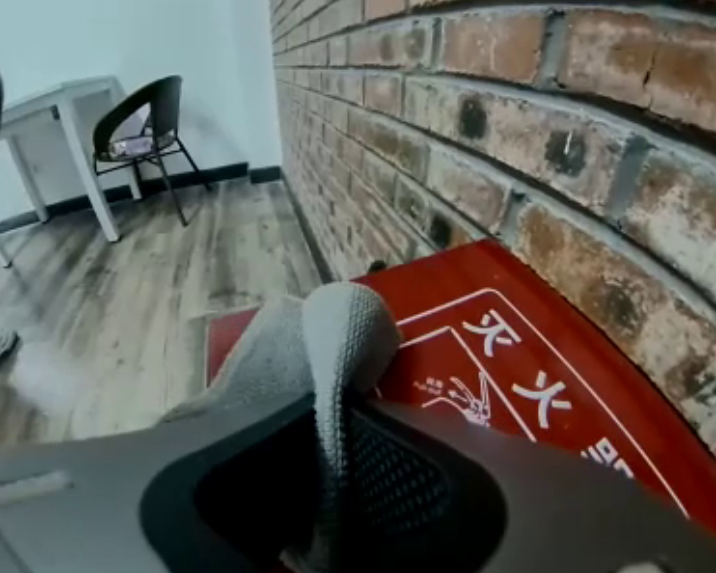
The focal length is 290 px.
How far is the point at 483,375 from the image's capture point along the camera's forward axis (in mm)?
123

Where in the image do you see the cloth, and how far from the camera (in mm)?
(319, 350), 109 mm

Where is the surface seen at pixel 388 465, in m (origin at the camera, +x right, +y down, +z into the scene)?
(0.010, 0.053, 0.081)

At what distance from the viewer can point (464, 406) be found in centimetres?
11.4

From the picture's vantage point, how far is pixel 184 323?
0.823m

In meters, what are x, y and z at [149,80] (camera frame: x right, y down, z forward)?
(-1.121, -1.103, 1.117)

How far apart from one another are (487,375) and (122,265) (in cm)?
138.6

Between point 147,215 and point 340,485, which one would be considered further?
point 147,215

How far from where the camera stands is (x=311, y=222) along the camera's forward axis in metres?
1.025

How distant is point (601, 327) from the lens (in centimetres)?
15.0

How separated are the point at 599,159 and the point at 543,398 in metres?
0.126

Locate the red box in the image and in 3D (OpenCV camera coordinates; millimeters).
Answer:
(547,406), at (79, 51, 109)

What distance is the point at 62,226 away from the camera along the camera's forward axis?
127.3cm

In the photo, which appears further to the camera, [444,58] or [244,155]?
[244,155]

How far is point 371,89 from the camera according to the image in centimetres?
34.7

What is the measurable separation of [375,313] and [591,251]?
13.6cm

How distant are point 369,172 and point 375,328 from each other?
14.54 inches

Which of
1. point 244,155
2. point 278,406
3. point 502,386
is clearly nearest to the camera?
point 278,406

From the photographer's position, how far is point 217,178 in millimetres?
1621
